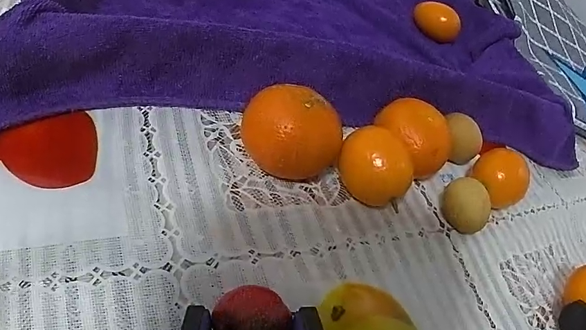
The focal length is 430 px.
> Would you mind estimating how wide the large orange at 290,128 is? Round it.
Looks like 4 centimeters.
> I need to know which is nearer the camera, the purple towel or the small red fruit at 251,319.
The small red fruit, by the look of it.
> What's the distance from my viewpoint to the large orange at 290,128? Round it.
About 16 centimeters from the camera.
